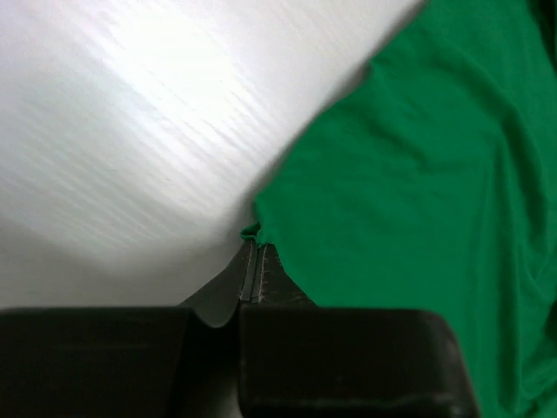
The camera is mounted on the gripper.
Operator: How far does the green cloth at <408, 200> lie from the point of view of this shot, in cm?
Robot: 22.3 cm, roughly.
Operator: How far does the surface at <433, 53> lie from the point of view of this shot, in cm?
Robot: 20.6 cm, roughly.
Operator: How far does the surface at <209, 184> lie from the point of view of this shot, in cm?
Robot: 15.1 cm, roughly.
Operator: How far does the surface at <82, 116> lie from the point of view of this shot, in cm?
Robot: 12.1 cm, roughly.
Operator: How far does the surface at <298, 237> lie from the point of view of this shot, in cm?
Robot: 19.3 cm, roughly.
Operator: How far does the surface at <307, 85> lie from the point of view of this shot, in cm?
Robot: 16.5 cm, roughly.
